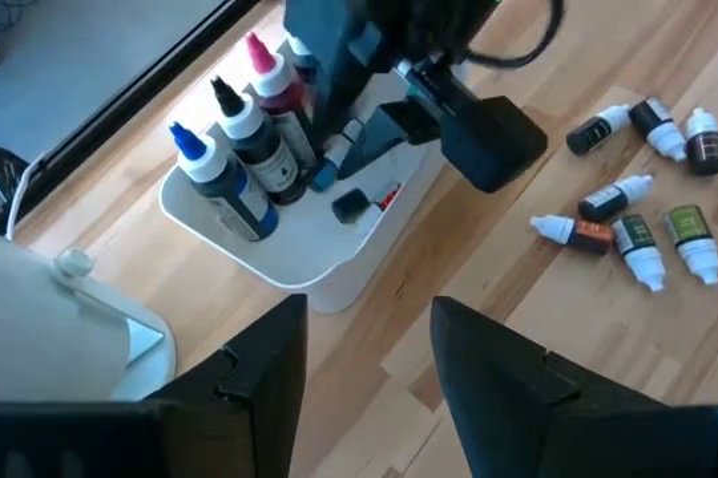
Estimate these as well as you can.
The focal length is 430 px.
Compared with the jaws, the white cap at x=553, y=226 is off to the right.
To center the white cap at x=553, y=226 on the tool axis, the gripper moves 0.134m right and 0.032m down.
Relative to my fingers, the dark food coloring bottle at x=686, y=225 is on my right.
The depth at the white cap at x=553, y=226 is 0.288m.
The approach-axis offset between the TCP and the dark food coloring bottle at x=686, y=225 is 0.157m.
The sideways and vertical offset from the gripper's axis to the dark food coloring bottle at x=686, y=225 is 0.207m right and 0.025m down.
